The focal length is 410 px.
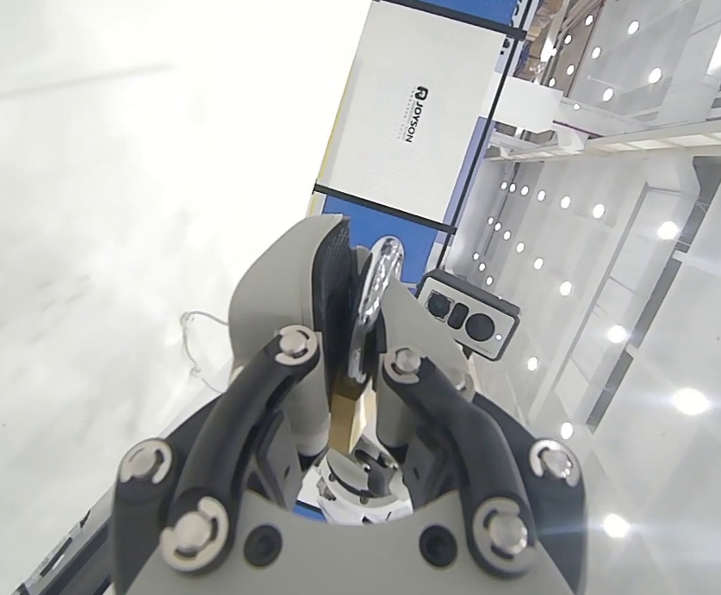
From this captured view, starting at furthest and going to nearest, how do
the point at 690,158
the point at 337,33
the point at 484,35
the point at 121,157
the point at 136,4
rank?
1. the point at 690,158
2. the point at 484,35
3. the point at 337,33
4. the point at 121,157
5. the point at 136,4

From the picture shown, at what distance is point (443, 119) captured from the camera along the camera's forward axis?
2829 mm

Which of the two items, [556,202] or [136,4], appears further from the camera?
[556,202]

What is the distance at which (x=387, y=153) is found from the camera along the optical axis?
299.5cm

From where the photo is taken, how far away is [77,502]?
33.2 cm

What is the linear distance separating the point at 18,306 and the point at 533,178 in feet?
32.890

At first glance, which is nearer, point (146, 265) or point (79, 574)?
point (146, 265)

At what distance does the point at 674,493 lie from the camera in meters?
6.150

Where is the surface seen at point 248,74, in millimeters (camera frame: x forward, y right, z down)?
(321, -92, -183)

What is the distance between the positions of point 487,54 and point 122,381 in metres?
3.058

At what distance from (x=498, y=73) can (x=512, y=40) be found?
0.744ft

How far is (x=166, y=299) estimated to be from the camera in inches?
13.42

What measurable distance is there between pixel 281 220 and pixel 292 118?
0.532 feet

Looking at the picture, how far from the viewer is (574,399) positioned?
850.6 centimetres

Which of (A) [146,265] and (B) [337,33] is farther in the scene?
(B) [337,33]

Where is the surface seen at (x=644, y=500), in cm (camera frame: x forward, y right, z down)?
(663.1, 454.9, 326.3)

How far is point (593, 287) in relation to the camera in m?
7.921

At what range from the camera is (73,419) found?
0.281m

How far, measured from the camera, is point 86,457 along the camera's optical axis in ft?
1.046

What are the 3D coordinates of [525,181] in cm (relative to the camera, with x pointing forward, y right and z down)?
(901.7, 371.6, -260.1)

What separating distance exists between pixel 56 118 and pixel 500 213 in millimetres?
9897

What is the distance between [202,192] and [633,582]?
8913 millimetres

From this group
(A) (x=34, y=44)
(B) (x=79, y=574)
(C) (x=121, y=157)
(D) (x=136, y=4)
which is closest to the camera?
(A) (x=34, y=44)
